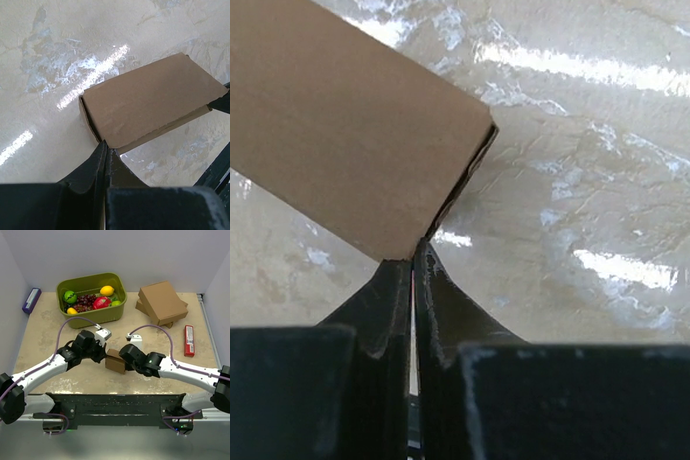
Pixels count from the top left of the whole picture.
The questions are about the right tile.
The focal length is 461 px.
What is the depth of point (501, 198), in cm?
25.0
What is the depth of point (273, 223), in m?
0.276
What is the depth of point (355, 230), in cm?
13.9
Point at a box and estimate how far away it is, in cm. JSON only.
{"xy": [297, 108], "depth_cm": 14.5}
